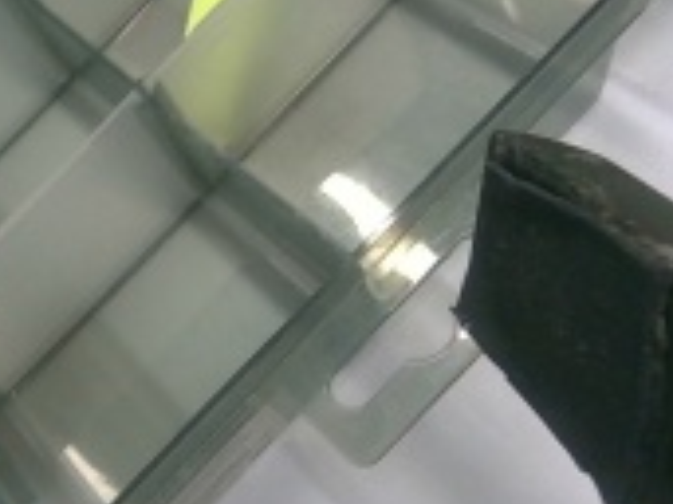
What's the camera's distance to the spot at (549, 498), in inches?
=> Around 6.0 in
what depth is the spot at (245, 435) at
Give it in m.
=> Around 0.140 m
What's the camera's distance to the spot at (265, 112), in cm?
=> Around 17.8 cm
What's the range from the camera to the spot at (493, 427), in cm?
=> Around 15.8 cm
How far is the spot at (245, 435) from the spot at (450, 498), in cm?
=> Around 3.8 cm
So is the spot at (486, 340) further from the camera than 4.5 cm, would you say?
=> Yes
